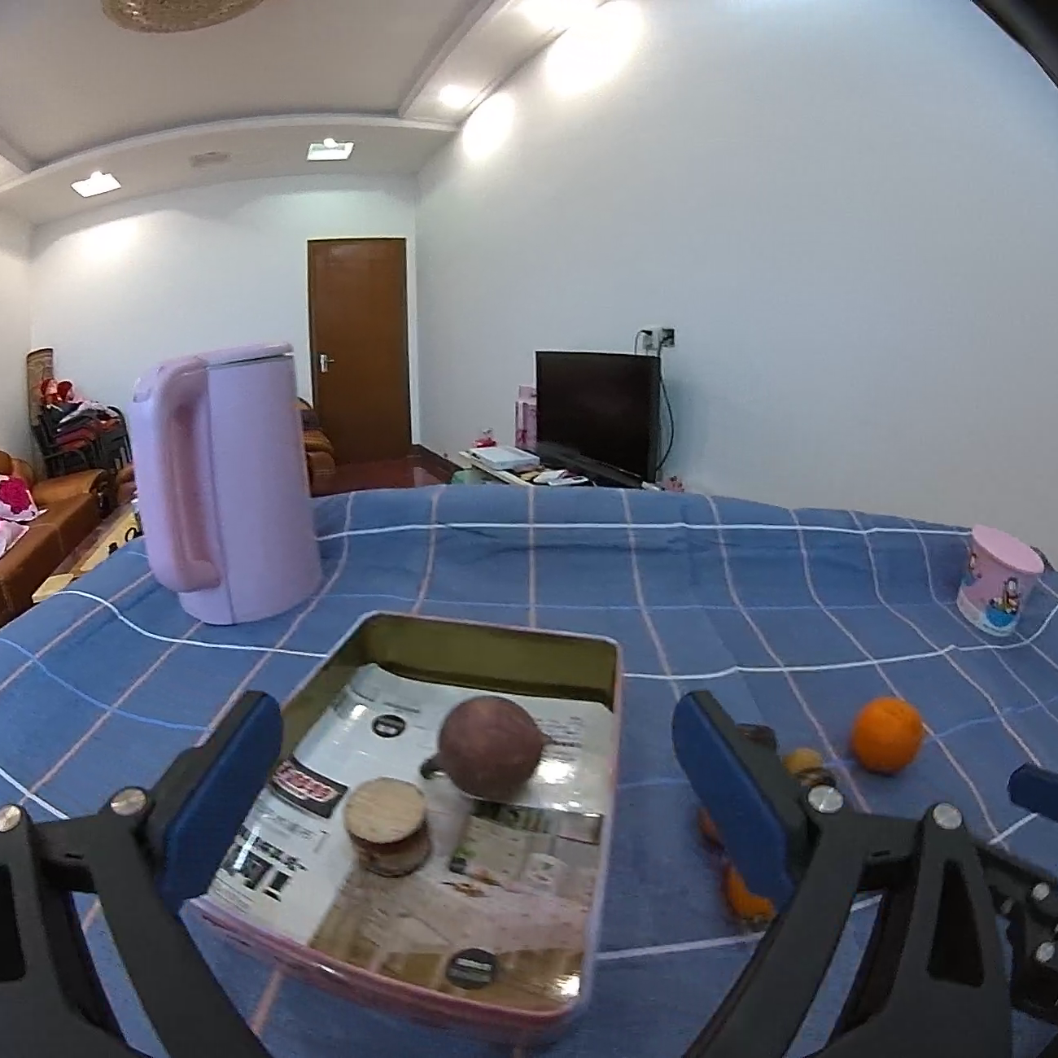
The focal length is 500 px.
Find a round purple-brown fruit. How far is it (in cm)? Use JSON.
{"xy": [490, 745], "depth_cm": 19.5}
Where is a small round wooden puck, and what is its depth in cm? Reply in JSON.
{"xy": [388, 827], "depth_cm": 16.8}
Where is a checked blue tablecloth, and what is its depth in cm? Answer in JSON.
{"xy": [734, 570], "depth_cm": 40.6}
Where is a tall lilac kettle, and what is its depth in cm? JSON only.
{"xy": [221, 489], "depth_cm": 33.0}
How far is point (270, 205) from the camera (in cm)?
319.2
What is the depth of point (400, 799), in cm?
18.0
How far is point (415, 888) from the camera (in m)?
0.169
